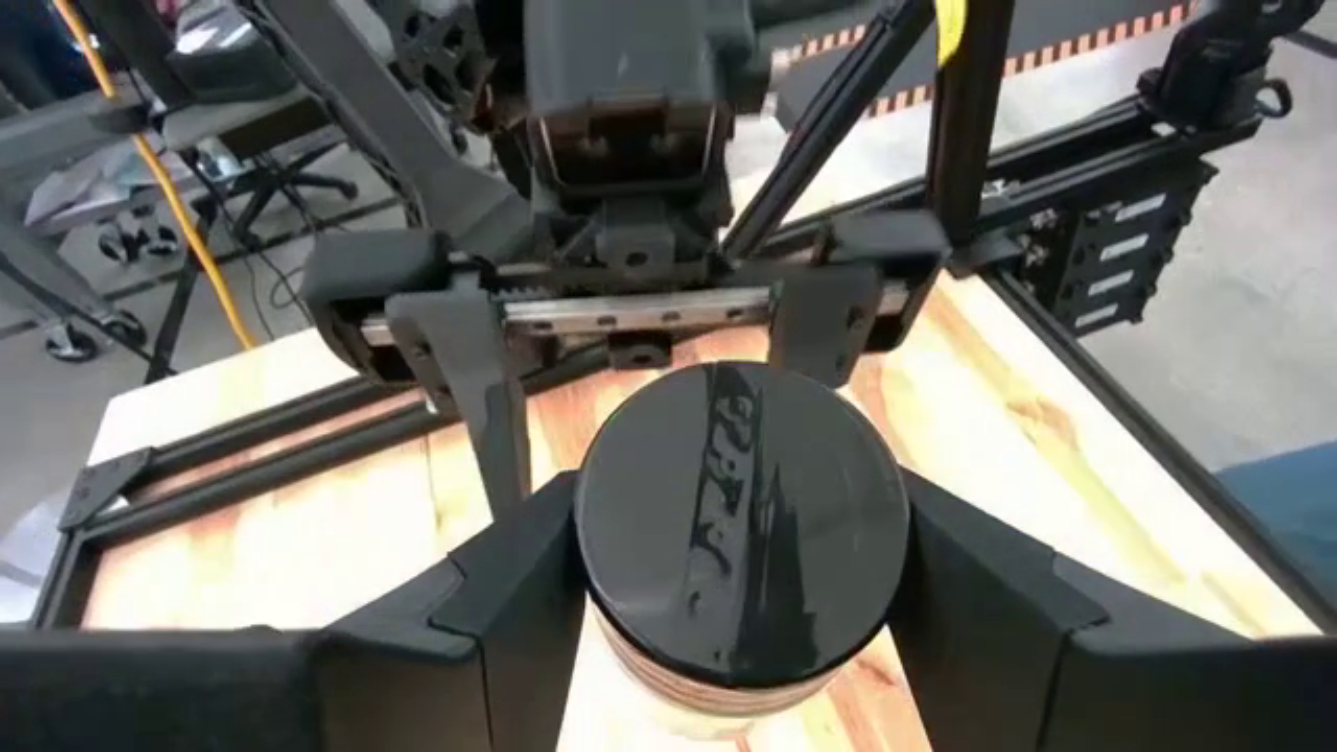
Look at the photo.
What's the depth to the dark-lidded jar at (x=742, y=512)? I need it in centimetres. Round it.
9 cm.
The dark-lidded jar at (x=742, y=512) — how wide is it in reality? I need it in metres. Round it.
0.04 m.
